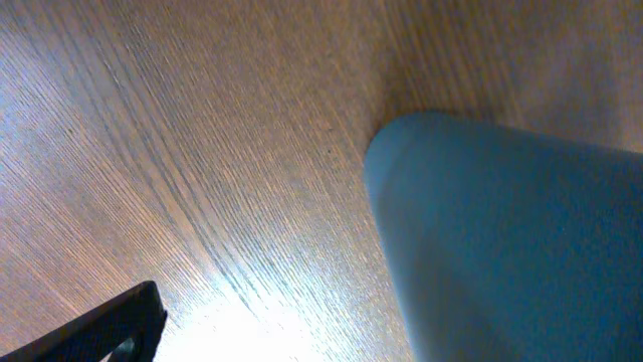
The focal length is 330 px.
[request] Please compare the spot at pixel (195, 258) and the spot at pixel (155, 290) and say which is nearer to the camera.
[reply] the spot at pixel (155, 290)
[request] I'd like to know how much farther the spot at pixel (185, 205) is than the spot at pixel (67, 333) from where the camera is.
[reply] 140 millimeters
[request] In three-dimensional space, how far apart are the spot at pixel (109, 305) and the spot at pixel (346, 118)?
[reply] 147 millimeters
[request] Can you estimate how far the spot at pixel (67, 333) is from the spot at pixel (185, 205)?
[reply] 146 millimeters
